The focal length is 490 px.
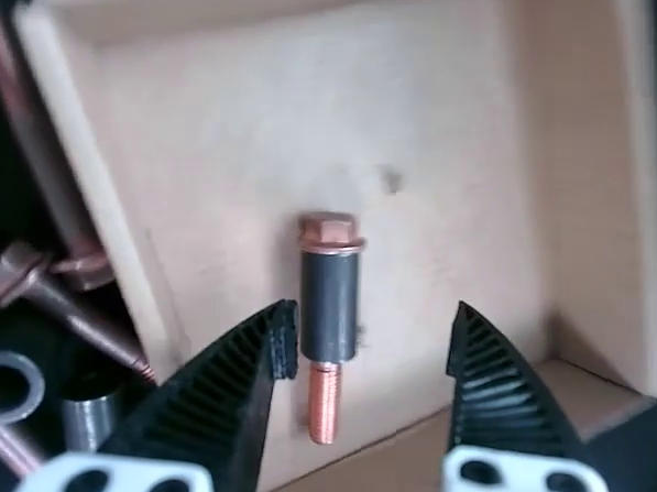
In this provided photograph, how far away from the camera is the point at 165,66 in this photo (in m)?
0.139

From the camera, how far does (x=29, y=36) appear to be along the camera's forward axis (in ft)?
0.300

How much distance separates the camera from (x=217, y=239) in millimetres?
155

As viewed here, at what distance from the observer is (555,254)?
20.4cm

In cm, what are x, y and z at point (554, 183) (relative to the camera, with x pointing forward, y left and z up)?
(19.4, -8.9, 2.5)

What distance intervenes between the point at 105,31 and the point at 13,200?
52mm

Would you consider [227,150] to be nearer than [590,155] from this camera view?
Yes

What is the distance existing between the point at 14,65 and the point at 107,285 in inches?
2.44

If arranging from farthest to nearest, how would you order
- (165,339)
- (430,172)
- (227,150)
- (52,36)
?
1. (430,172)
2. (227,150)
3. (165,339)
4. (52,36)

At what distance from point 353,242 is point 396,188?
0.107ft

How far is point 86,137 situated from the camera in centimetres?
10.0

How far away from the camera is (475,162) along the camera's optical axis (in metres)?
0.181

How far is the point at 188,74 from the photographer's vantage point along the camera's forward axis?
5.58 inches

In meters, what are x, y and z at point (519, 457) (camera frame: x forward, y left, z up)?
(0.080, -0.031, -0.034)

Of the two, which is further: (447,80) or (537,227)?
(537,227)

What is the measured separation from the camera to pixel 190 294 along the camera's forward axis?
15.6 cm

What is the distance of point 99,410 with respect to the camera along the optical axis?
14.7cm

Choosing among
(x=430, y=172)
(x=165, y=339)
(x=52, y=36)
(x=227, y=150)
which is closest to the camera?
(x=52, y=36)

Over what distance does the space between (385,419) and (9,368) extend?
5.03 inches

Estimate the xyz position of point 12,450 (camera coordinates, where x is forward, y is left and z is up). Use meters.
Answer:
(0.144, 0.091, -0.059)

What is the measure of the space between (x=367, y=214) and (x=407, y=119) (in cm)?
3.5

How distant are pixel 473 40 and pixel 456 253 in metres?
0.076
